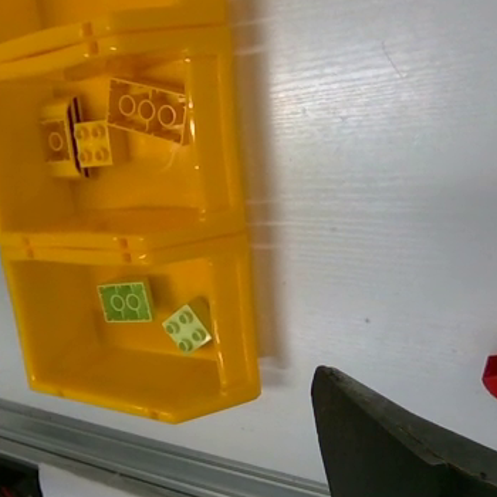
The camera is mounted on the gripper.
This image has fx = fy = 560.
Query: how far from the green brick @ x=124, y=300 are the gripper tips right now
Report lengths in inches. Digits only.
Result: 11.4
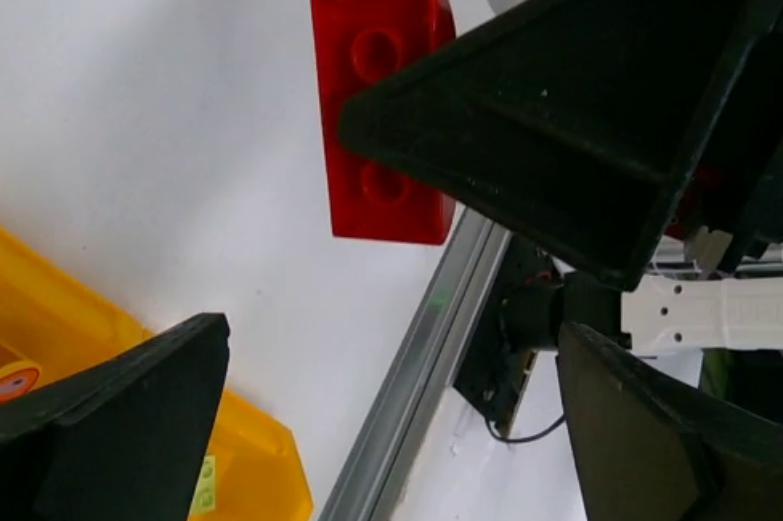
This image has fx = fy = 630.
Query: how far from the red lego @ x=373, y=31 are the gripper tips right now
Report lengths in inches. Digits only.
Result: 2.8
